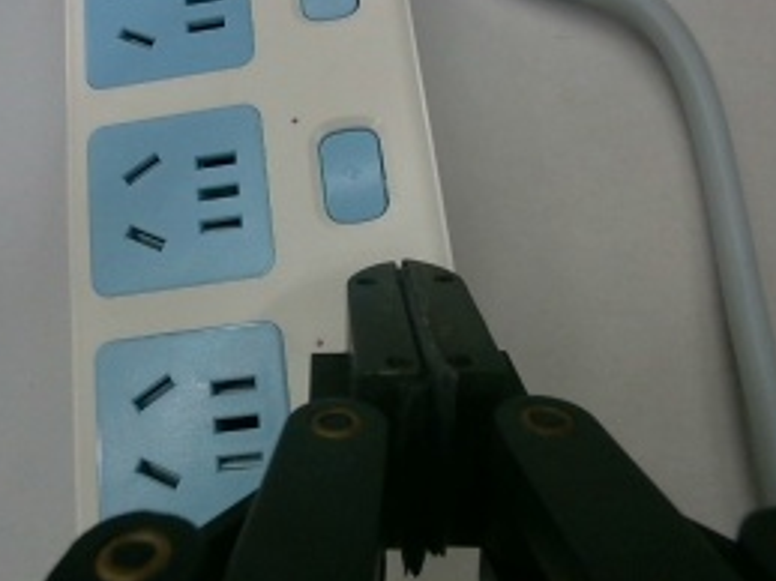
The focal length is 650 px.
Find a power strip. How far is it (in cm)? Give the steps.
Position in the image: (166, 256)
Endpoints: (69, 220), (441, 213)
Size in pixels = √((441 − 69)² + (220 − 213)²) = 372 px
Real size ≈ 7.1 cm
Distance = focal length × real size ÷ size in pixels = 650 × 7.1 ÷ 372 = 12.4 cm
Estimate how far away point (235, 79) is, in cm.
12.9
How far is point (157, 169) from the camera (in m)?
0.126
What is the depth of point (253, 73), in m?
0.129
